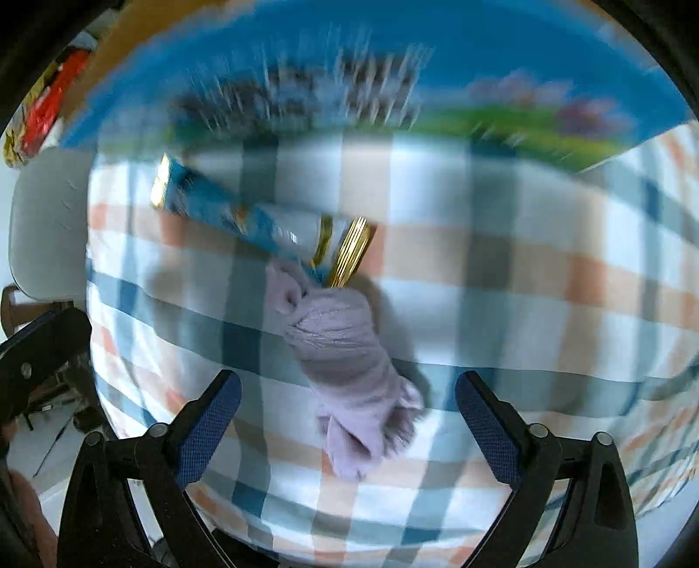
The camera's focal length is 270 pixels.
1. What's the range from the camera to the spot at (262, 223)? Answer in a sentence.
Along the camera's viewing axis, the spot at (262, 223) is 15.3 cm out.
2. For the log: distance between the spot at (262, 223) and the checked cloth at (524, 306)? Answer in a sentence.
distance from the spot at (262, 223) to the checked cloth at (524, 306) is roughly 16.4 cm
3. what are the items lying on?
A checked tablecloth
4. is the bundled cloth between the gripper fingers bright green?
No, the bundled cloth is light purple.
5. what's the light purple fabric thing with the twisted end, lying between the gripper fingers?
Towel
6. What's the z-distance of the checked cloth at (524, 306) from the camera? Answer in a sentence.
The z-distance from the camera to the checked cloth at (524, 306) is 13.3 cm.
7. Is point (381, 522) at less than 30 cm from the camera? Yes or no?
yes
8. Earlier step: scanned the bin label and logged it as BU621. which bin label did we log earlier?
The logged bin label was BU621.
